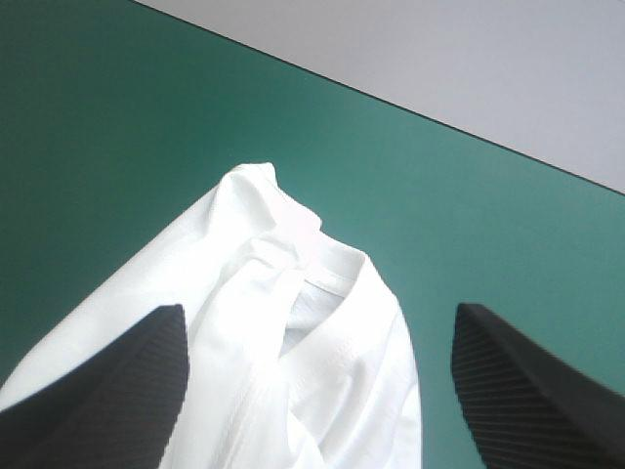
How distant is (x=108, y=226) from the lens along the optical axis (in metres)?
0.27

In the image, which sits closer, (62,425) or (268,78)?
(62,425)

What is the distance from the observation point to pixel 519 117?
336mm

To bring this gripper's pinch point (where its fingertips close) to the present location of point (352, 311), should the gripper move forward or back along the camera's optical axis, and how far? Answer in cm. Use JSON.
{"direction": "forward", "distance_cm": 11.8}

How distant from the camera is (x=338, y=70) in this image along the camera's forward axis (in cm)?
34.0

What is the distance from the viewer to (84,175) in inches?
10.96

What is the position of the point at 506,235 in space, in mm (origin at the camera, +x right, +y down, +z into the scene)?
(116, 15, 289)

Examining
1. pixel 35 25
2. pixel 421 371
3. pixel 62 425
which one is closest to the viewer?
pixel 62 425

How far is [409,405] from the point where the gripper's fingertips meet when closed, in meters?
0.13

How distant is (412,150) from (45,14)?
0.872ft

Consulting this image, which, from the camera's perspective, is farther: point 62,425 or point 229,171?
point 229,171

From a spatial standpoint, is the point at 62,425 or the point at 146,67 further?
the point at 146,67

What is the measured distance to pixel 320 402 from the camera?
0.725 ft

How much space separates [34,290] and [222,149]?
12.6 centimetres

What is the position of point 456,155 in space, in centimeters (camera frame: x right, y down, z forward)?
(9.4, -3.6, 31.4)

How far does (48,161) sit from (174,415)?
22.0cm

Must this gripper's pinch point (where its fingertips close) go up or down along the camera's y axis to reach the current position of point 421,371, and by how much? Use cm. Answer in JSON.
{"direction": "down", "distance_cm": 4.9}

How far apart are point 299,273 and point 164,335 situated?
146 mm

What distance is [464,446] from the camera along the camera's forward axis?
0.766 feet

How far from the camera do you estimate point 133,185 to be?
27.9 centimetres

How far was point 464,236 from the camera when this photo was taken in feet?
0.94

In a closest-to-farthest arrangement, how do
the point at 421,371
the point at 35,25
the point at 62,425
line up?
the point at 62,425, the point at 421,371, the point at 35,25

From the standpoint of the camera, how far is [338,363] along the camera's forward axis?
22.6cm

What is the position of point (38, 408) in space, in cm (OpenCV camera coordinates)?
(-4.2, 3.0, 7.5)

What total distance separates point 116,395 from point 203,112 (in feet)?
0.81

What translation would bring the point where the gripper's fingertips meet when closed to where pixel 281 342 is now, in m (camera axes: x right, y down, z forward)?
(-0.016, 0.032, 0.114)

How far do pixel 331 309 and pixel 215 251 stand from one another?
0.217 feet
